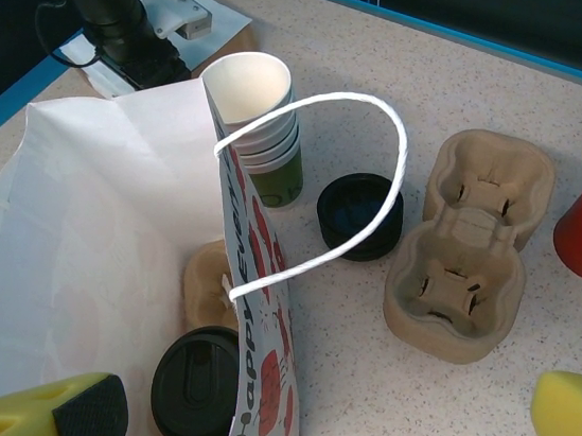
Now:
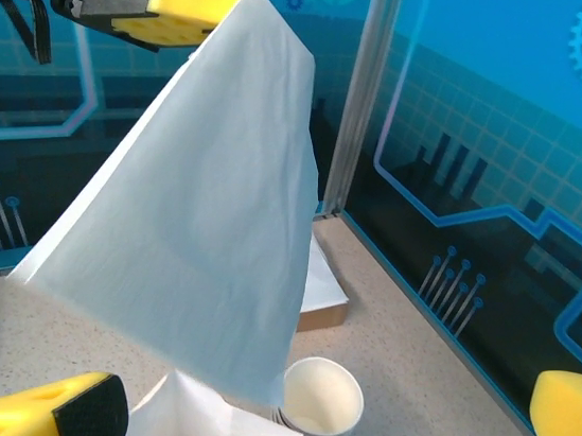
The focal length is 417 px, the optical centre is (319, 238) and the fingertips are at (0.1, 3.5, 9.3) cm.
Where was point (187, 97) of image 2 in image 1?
out of view
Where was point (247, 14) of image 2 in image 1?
out of view
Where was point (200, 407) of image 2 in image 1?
[104, 139]
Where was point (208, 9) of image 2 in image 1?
out of view
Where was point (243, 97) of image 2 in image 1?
out of view
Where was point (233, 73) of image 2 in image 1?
out of view
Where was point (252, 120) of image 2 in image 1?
out of view
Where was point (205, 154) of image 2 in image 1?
out of view
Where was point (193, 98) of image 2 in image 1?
out of view
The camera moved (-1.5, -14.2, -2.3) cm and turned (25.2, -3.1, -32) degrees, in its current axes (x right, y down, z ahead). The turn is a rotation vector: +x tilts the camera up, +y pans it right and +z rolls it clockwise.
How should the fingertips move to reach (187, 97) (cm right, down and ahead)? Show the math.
Match in image 1: out of view, so can't triangulate
Depth ≈ 14.7 cm
Right of the camera = (x − centre x) × depth ÷ focal length = (187 − 319) × 14.7 ÷ 417 = -4.7 cm
Down from the camera = (y − centre y) × depth ÷ focal length = (97 − 238) × 14.7 ÷ 417 = -5.0 cm
From the fingertips = (right, down, depth) − fingertips = (-4.7, -5.0, 14.7) − (0.1, 3.5, 9.3) = (-4.8, -8.5, 5.4) cm
If I closed now, would that point be between the fingertips? no
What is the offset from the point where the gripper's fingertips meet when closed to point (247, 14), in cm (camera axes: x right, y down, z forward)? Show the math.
Match in image 1: out of view, so can't triangulate
Depth ≈ 17.2 cm
Right of the camera ≈ -3.0 cm
Down from the camera ≈ -9.4 cm
From the fingertips = (right, down, depth) − fingertips = (-3.0, -9.4, 17.2) − (0.1, 3.5, 9.3) = (-3.1, -12.9, 7.9) cm
If I closed now, would that point be between the fingertips? no
